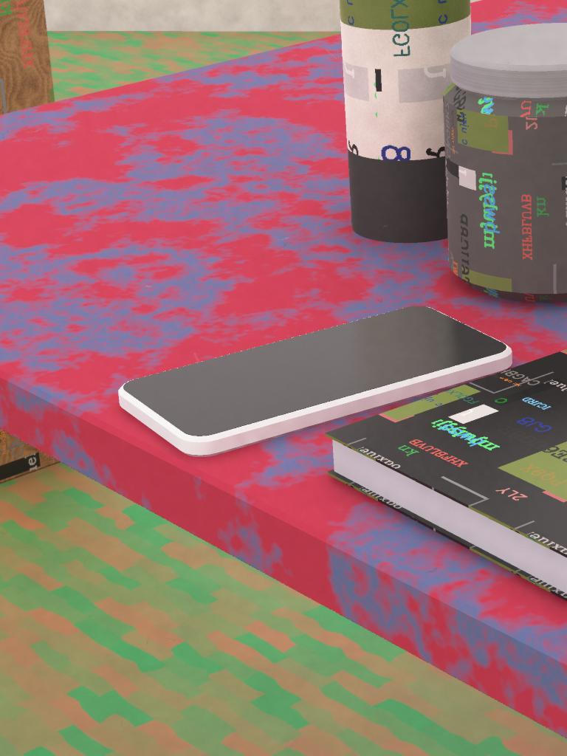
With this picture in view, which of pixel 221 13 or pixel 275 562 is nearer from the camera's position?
pixel 275 562

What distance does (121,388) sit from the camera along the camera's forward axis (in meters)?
0.752

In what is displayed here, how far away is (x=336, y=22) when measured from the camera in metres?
4.544

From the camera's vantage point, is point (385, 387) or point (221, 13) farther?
point (221, 13)

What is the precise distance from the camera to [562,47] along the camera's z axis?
81.4 cm

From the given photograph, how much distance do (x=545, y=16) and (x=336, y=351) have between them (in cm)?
65.0

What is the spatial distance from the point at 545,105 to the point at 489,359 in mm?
112

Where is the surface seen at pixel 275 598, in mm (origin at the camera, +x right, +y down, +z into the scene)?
(-9, 229, 2033)

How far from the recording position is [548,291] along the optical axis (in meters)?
0.819

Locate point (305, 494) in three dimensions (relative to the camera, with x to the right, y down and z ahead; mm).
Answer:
(7, 40, 672)

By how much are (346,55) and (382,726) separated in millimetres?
1008

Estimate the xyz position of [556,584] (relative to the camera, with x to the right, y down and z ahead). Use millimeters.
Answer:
(83, 63, 594)

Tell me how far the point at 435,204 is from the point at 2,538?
1.375 m

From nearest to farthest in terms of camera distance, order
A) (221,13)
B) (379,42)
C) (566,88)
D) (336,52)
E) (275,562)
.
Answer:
1. (275,562)
2. (566,88)
3. (379,42)
4. (336,52)
5. (221,13)

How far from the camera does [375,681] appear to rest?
1.868 meters

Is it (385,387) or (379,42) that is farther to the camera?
(379,42)

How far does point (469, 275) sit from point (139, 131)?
0.357 metres

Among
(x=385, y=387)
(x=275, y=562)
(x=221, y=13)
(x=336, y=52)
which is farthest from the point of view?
(x=221, y=13)

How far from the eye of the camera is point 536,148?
796 millimetres

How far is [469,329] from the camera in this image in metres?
0.785

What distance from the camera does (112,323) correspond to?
842mm

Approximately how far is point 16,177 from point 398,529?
1.594 ft

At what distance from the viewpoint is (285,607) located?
2013 mm
